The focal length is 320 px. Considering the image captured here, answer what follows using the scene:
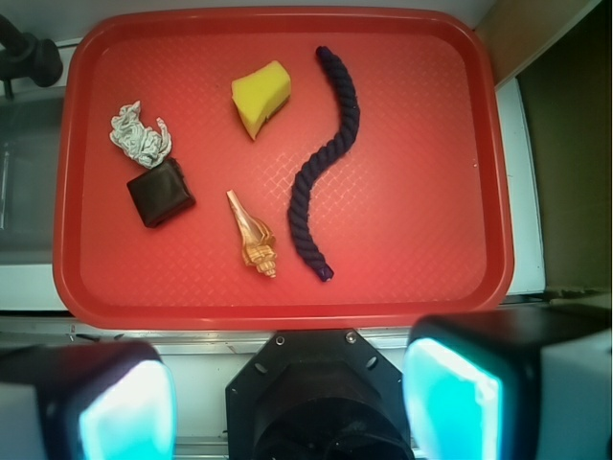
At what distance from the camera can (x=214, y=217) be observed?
0.927 ft

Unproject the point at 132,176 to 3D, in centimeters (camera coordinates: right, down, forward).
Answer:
(-14.4, -5.3, 28.2)

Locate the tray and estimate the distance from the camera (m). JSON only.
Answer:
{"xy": [432, 277], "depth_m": 0.287}

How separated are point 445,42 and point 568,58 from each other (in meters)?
0.115

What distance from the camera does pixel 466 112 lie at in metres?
0.305

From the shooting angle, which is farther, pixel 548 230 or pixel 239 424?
pixel 548 230

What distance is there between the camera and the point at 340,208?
289mm

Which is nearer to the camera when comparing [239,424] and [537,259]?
[239,424]

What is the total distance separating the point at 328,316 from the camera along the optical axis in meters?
0.266

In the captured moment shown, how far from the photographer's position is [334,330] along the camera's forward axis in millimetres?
264

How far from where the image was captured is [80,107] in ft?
0.921

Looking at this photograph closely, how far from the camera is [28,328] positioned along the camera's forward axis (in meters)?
0.276

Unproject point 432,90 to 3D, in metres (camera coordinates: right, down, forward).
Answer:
(0.140, -0.143, 0.305)

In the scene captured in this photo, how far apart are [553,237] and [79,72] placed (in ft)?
1.592

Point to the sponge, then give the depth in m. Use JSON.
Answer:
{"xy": [261, 98], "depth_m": 0.268}

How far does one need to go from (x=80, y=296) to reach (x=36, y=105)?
19.7 cm

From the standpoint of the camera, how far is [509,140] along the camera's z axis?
0.311 metres

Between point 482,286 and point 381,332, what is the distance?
0.103 metres
